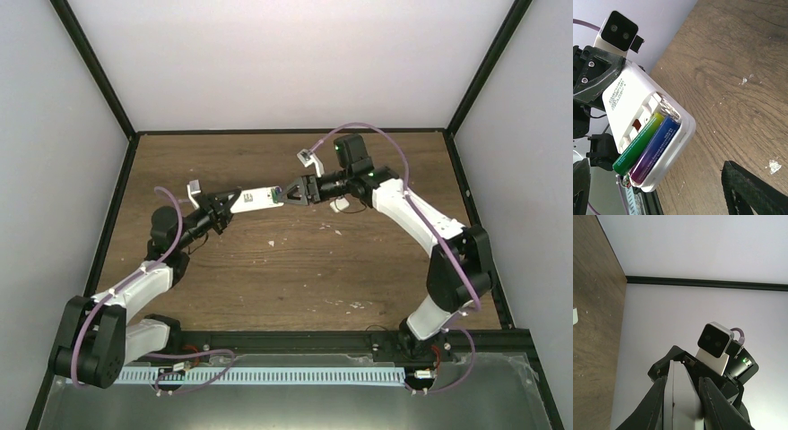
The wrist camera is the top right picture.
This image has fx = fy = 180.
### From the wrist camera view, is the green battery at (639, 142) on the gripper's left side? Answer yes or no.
yes

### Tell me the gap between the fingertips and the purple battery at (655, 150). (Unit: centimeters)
1.2 cm

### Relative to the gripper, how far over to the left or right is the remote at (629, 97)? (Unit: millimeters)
25 mm to the left

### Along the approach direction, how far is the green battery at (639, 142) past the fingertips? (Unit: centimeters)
1.2 cm

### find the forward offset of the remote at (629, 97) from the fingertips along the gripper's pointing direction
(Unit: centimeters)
5.1 cm

